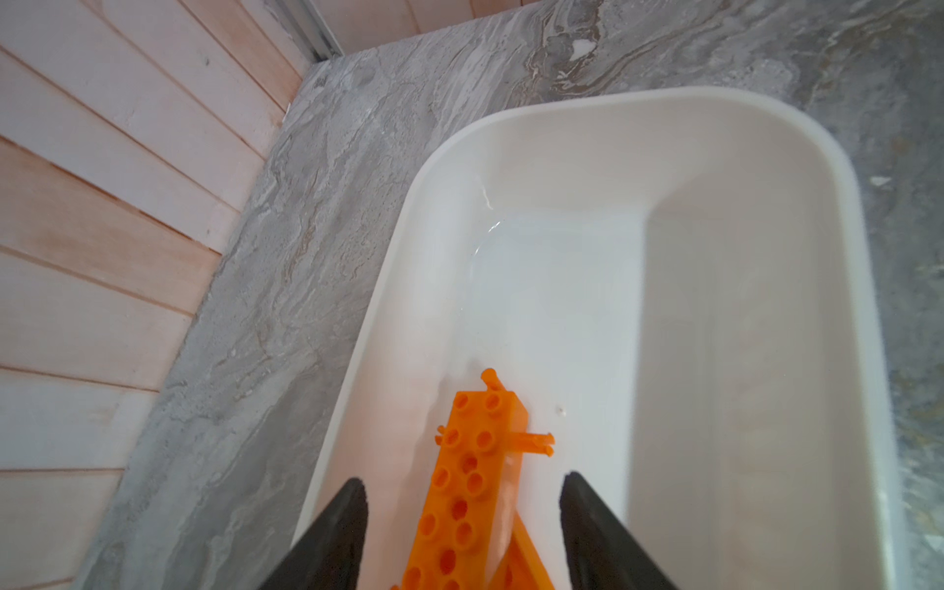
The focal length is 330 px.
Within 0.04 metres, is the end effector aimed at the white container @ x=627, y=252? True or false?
False.
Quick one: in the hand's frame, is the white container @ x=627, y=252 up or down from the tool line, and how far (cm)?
Up 3.0 centimetres.
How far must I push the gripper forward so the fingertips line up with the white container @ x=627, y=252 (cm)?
11.1 centimetres.
